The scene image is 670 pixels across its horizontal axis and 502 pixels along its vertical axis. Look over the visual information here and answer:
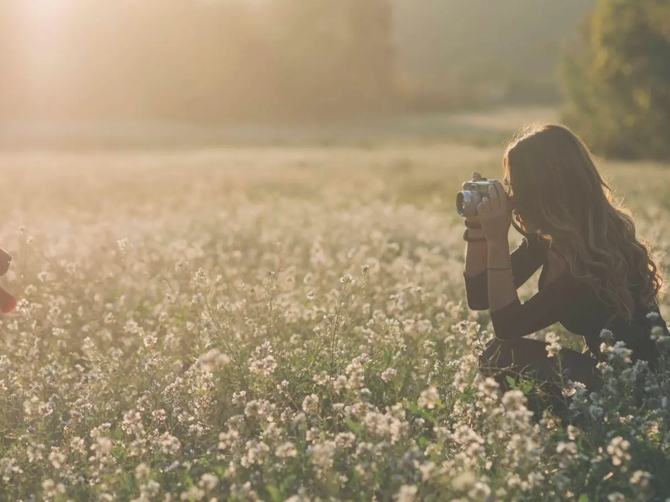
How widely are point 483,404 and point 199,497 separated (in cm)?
149

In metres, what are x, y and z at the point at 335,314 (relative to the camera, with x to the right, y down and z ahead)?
(0.01, 0.40, 5.20)

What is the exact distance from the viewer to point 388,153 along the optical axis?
35.7 meters

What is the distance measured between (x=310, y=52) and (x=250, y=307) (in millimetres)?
71749

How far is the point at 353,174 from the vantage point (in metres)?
24.0

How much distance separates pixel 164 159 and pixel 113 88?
38.7 meters

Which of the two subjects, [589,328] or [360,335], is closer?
[589,328]

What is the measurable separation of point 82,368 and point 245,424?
5.53 feet

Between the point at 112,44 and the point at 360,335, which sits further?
the point at 112,44

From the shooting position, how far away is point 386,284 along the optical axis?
743 centimetres

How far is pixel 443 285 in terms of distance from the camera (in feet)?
24.2

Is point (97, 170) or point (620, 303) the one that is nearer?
point (620, 303)

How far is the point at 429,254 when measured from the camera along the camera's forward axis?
29.7 ft

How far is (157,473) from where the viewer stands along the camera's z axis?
3.86 m

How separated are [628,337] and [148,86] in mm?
67703

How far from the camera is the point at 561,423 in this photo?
15.2ft

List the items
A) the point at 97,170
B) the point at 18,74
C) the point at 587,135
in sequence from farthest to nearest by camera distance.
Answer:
the point at 18,74 > the point at 587,135 > the point at 97,170

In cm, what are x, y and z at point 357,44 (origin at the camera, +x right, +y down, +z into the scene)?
(209, -1951, 7766)

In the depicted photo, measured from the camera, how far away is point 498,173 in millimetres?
22972

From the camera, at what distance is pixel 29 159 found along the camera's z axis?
31071 mm

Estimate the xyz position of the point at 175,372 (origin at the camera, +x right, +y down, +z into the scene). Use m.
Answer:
(-1.01, 0.76, 5.20)

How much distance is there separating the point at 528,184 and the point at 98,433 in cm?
258

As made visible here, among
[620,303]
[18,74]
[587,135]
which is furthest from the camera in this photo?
[18,74]
